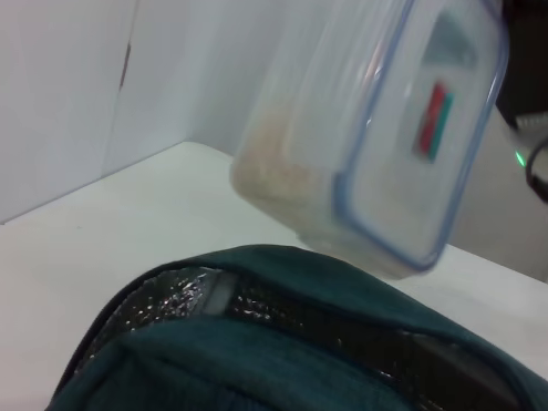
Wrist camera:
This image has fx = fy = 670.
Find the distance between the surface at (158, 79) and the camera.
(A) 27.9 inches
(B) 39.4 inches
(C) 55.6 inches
(A)
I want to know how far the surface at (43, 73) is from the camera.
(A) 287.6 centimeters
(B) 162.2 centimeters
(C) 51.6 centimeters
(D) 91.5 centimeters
(C)
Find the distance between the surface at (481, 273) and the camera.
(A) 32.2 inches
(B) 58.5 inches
(A)
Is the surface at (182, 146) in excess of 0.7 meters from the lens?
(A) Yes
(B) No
(A)
